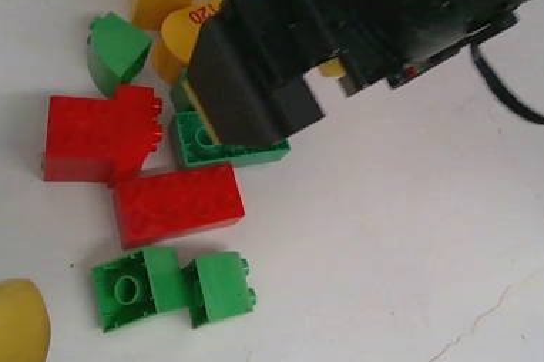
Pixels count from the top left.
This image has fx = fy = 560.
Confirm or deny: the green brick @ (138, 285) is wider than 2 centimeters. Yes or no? yes
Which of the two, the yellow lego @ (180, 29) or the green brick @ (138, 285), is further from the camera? yellow lego
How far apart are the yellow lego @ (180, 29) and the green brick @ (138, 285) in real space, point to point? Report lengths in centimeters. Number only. 14.3
